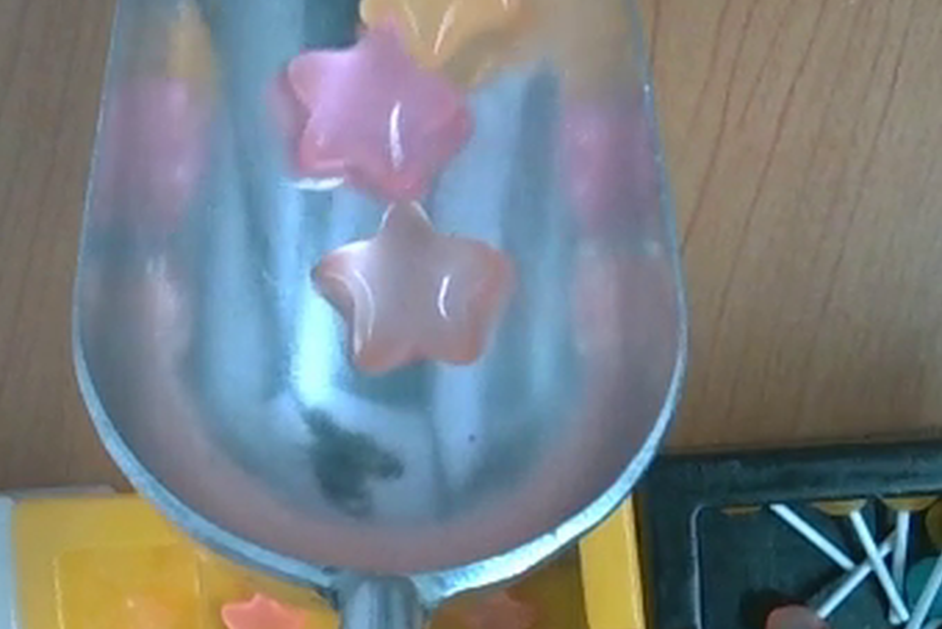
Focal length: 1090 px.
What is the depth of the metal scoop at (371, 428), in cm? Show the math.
Actual span: about 5.2 cm
Endpoints: (95, 417), (657, 441)
Span in the image = sqrt((657 - 95)^2 + (441 - 417)^2) = 563 px
Depth = focal length * actual span / span in the image = 1090 * 5.2 / 563 = 10.1 cm
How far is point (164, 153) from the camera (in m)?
0.117
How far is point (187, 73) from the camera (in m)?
0.123
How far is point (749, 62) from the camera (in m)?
0.258
